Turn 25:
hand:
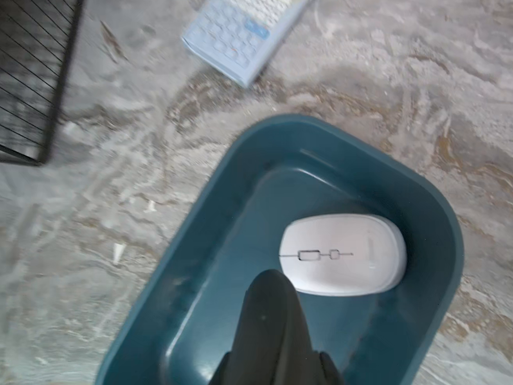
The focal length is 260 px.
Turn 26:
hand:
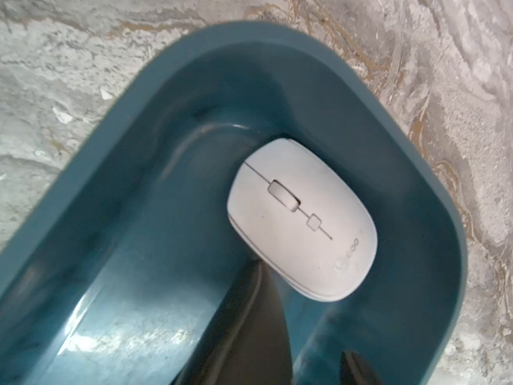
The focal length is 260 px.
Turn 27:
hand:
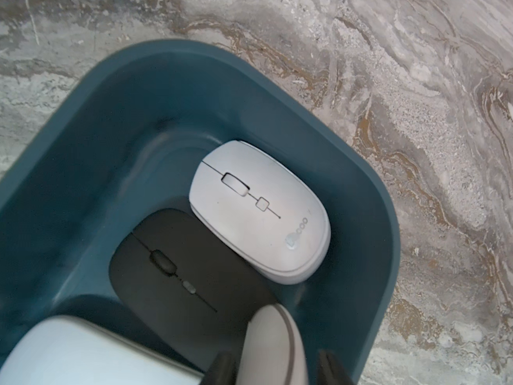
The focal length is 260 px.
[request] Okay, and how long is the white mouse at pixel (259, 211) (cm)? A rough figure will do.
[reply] About 10 cm
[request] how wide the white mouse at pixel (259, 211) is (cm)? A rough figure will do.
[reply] About 6 cm
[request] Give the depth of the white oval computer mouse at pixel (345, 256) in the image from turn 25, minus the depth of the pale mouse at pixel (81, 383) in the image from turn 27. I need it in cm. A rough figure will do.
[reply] 7 cm
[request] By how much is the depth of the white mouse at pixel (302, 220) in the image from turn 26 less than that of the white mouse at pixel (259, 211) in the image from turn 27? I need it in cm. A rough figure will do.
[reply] 2 cm
